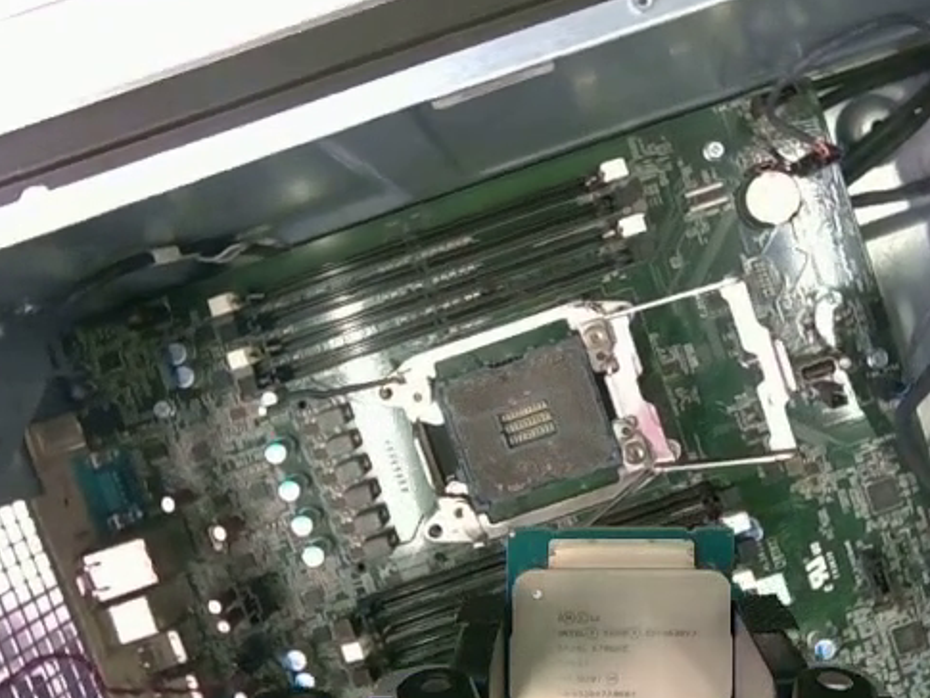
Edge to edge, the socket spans 0.058m.
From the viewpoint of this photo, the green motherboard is 0.297m away.
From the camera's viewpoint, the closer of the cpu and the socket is the cpu.
